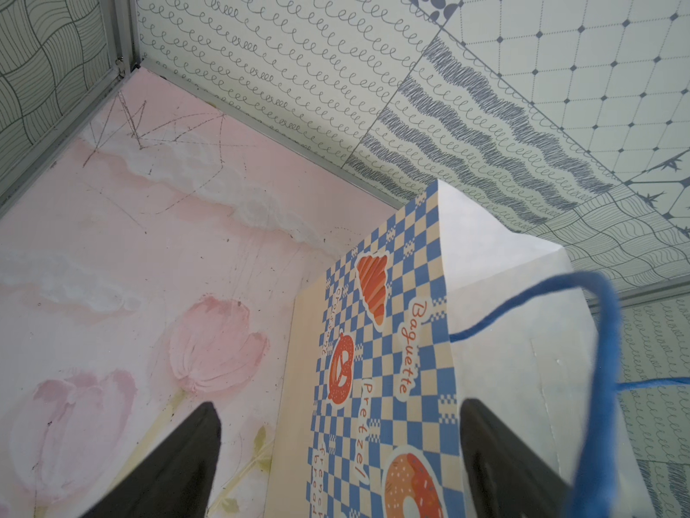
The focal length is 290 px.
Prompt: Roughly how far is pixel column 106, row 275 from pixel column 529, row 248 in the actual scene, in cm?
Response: The distance separating pixel column 106, row 275 and pixel column 529, row 248 is roughly 43.0cm.

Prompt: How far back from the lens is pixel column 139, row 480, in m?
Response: Pixel column 139, row 480 has a depth from the camera of 0.064m.

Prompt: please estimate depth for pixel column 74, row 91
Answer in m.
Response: Pixel column 74, row 91 appears at a camera distance of 0.401m.

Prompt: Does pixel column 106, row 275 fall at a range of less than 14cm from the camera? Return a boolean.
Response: False

